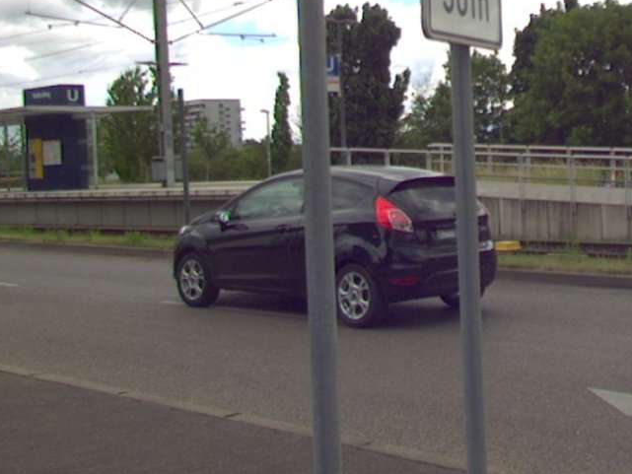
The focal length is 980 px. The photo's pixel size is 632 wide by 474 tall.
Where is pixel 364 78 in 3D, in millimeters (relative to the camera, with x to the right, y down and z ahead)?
(2870, -8856, 56229)

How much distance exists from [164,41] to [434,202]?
23.7 m

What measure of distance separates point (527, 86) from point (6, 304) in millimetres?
34807

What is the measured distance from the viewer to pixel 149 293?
40.8 feet

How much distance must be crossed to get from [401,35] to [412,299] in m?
49.8

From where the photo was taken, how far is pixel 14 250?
20.1 meters

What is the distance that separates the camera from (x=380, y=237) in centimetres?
878

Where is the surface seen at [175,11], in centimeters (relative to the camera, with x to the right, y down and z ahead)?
(-431, -691, 3119)

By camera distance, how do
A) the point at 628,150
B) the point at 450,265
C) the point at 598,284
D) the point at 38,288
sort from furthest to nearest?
the point at 628,150, the point at 38,288, the point at 598,284, the point at 450,265

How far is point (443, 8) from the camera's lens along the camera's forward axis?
313cm

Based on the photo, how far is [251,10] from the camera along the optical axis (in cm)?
3315

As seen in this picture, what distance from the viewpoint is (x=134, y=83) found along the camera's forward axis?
53269 mm

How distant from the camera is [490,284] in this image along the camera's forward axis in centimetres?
819

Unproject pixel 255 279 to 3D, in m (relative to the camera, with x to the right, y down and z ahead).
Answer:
(-0.57, 0.40, 10.00)

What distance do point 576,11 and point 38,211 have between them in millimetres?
23505

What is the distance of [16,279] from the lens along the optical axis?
14.7m

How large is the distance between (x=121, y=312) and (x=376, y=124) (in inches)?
1824

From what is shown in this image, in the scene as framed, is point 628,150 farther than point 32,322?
Yes

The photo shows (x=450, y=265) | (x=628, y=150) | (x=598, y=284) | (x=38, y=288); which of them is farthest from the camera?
(x=628, y=150)

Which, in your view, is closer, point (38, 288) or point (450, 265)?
point (450, 265)

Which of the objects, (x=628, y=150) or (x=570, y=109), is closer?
(x=628, y=150)

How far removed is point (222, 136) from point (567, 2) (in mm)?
18863

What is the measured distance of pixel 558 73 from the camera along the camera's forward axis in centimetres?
4180
